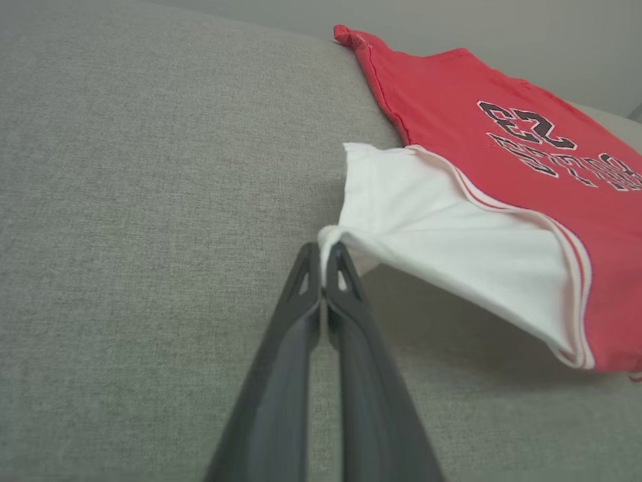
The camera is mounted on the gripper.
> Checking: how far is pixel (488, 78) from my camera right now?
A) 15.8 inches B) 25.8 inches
A)
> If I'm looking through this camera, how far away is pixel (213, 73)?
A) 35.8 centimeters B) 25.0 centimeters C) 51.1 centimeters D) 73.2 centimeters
B)
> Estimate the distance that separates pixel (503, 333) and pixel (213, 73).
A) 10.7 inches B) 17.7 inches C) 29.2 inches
A)
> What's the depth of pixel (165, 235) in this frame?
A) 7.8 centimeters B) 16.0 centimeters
B)
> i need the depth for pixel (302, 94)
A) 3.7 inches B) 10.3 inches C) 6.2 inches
B)
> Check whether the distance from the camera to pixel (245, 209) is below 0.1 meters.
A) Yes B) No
B)
